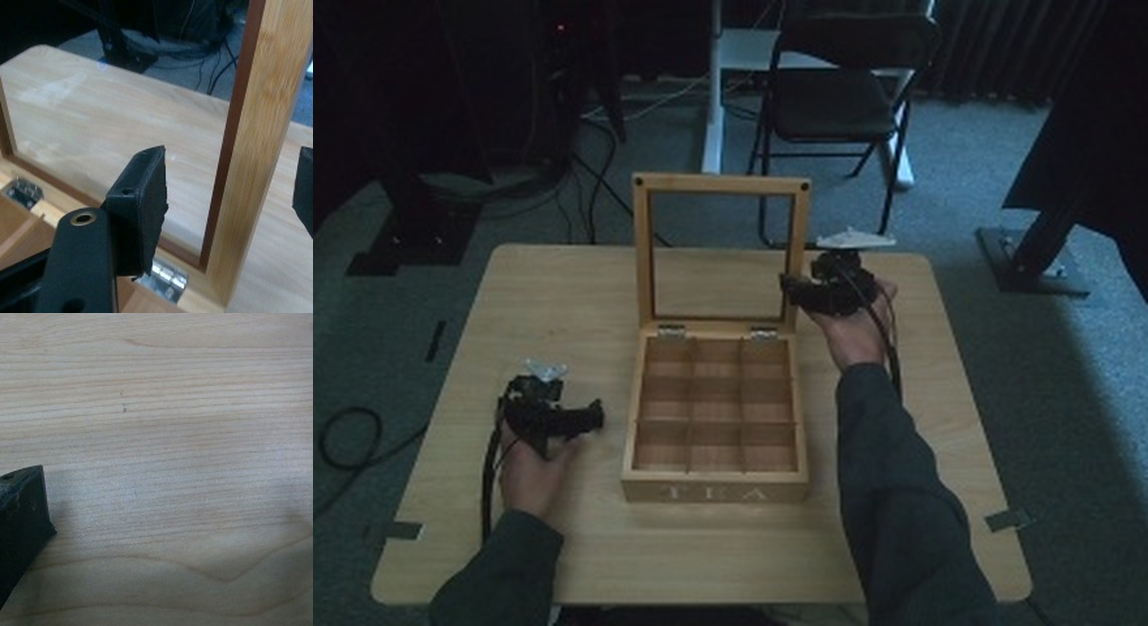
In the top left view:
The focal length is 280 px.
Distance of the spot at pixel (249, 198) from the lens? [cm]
~12.5 cm.
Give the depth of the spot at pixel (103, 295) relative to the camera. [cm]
~4.9 cm.
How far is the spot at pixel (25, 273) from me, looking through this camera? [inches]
~2.8 in.
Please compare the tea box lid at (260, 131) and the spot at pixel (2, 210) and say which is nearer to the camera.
The tea box lid at (260, 131).
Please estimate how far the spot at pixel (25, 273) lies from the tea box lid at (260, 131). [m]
~0.088 m.
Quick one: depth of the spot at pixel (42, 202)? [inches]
~9.4 in.
